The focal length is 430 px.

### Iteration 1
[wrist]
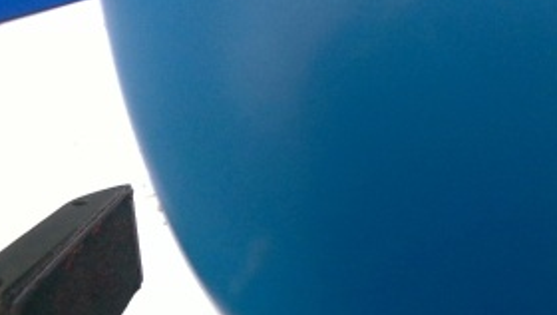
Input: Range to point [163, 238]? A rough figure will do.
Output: Around 8 inches.

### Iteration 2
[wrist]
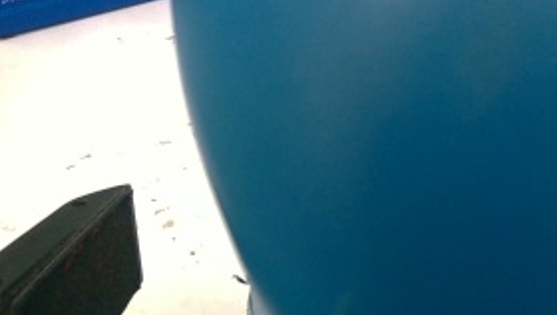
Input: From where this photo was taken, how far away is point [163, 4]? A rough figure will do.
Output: It's roughly 16 inches from the lens.
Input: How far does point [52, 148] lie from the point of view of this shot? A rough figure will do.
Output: It's about 10 inches away.
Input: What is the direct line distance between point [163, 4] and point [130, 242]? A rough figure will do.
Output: Around 14 inches.
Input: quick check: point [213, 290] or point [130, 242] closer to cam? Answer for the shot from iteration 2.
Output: Point [130, 242] is closest.

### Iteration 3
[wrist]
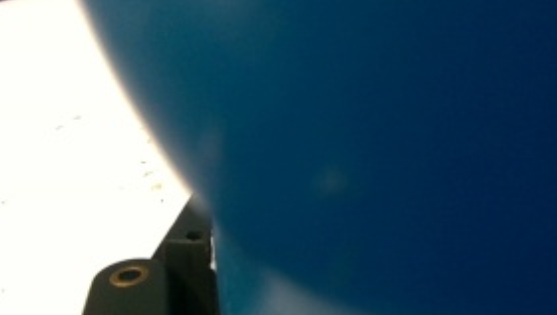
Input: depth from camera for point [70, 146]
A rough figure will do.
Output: About 9 inches from the camera.
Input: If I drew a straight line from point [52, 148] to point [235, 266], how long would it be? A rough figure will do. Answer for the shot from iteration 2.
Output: It comes to 6 inches.

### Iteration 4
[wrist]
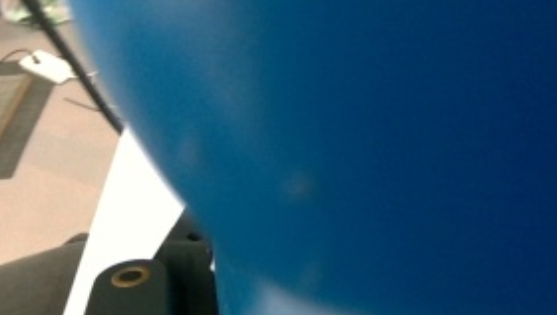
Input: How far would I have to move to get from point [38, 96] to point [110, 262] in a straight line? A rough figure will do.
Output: 65 inches
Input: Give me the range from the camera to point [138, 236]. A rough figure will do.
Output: Looks like 13 inches.
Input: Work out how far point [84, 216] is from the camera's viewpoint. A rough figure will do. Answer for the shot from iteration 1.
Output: Looks like 3 inches.
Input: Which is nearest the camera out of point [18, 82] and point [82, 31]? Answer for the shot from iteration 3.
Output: That's point [18, 82].
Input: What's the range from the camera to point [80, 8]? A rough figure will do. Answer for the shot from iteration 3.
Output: Looks like 14 inches.
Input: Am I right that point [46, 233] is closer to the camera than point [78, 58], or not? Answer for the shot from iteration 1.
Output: Yes
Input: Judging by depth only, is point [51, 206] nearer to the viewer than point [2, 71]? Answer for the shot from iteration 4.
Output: Yes
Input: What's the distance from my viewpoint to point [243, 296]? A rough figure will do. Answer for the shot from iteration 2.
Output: About 7 inches from the camera.
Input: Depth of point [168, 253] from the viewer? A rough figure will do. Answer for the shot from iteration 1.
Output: Maybe 8 inches.
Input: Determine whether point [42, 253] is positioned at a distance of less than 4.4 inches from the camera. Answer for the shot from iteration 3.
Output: No
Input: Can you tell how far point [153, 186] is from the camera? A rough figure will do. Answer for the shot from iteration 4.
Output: I'd say 14 inches.
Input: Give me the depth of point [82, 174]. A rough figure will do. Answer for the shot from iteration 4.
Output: Its depth is about 56 inches.
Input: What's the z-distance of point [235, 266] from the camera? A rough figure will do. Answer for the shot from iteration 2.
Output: Looks like 8 inches.
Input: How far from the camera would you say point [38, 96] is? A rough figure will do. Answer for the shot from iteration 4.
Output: Approximately 68 inches.
